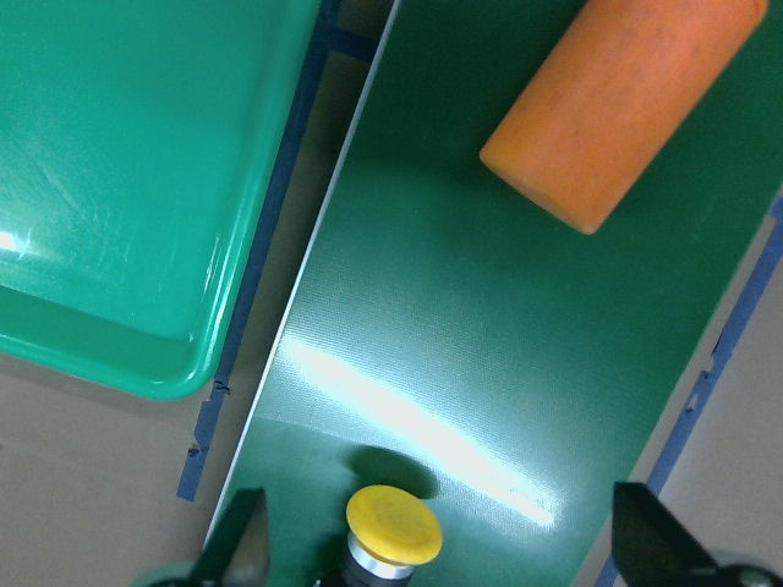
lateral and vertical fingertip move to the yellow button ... Left: 0.014 m and down: 0.034 m
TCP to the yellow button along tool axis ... 0.056 m
